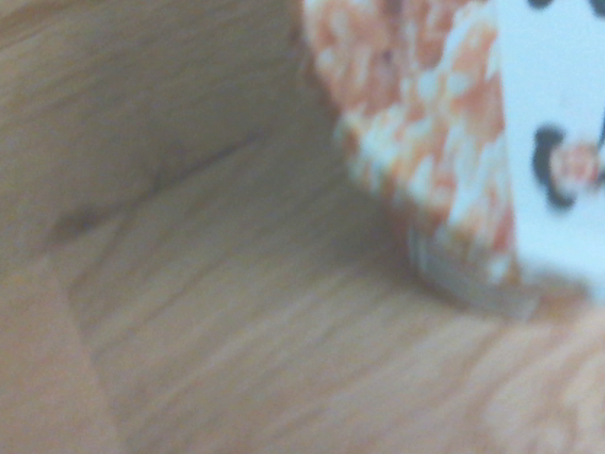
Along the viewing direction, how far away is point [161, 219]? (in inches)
About 8.1 in.
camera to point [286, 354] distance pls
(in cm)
I'd estimate 19.4 cm.
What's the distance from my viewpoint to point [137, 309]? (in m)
Approximately 0.200 m.
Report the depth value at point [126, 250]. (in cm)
It's roughly 20.4 cm from the lens.
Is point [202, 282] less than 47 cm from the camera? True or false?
true
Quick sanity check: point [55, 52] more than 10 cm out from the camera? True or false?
true
